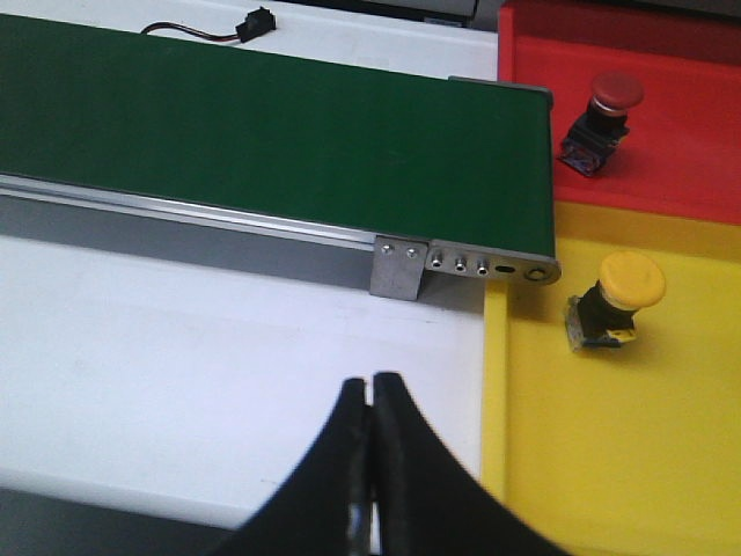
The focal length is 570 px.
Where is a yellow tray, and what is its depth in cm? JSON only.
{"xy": [610, 451], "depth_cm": 34.8}
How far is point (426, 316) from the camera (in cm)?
39.6
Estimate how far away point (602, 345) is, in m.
0.367
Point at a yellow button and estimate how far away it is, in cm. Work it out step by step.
Pixel: (633, 283)
Endpoints: (600, 280), (665, 280)
Size in pixels = 665 − 600 = 65 px
True size ≈ 3.6 cm
Distance = focal length × true size ÷ size in pixels = 570 × 3.6 ÷ 65 = 31.6 cm
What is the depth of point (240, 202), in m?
0.353
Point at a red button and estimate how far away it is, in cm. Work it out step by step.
Pixel: (618, 92)
Endpoints: (593, 90), (643, 90)
Size in pixels = 643 − 593 = 50 px
True size ≈ 3.6 cm
Distance = focal length × true size ÷ size in pixels = 570 × 3.6 ÷ 50 = 41.0 cm
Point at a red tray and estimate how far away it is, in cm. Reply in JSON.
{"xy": [675, 167], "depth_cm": 48.2}
